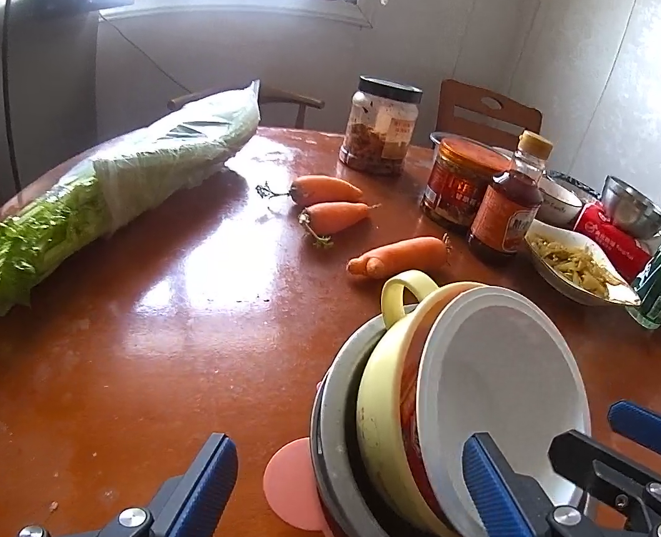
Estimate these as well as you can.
If you stretched a string from the surface at x=413, y=221 straight to the surface at x=102, y=401, how long would it be?
(a) 37 cm
(b) 25 cm
a

Is the surface at x=413, y=221 nearer to the camera than the surface at x=540, y=461, or the other way round?
(a) the surface at x=540, y=461
(b) the surface at x=413, y=221
a

Depth to the surface at x=102, y=401, please.
(a) 51 cm
(b) 12 cm
(c) 19 cm
(d) 31 cm
c

Give the 3D distance separating the surface at x=411, y=31 and the surface at x=415, y=139.
(a) 44 cm
(b) 27 cm
a

Is the surface at x=411, y=31 or is the surface at x=360, y=208 the farther one from the camera?
(a) the surface at x=360, y=208
(b) the surface at x=411, y=31
b

Quick one: depth of the surface at x=415, y=139?
(a) 305 cm
(b) 142 cm
(c) 448 cm
(d) 208 cm
b

Could you check if the surface at x=403, y=136 is closer to the camera than 120 cm?
(a) Yes
(b) No
a

What is the distance between the surface at x=360, y=208 and the surface at x=403, y=136, measured point to point?
(a) 20 cm
(b) 5 cm
(c) 10 cm
a

